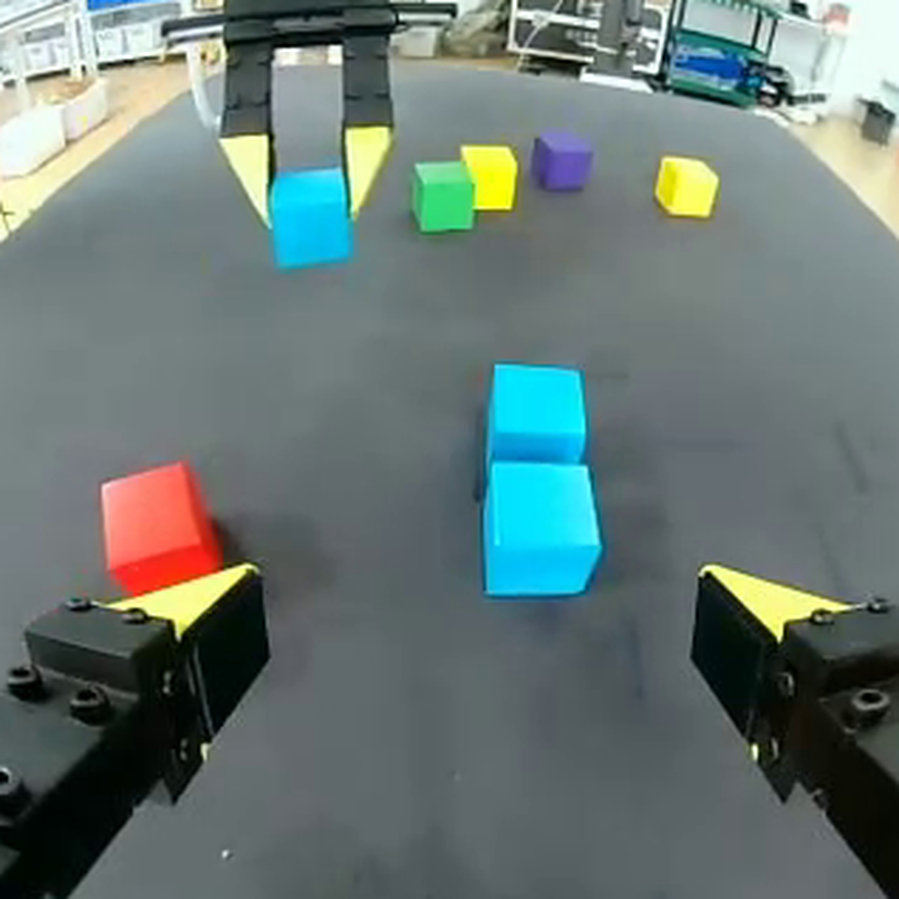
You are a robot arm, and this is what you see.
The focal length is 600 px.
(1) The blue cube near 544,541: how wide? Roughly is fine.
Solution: about 31 mm
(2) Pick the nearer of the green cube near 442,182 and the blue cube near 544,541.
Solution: the blue cube
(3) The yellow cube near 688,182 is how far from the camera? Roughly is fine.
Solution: about 371 mm
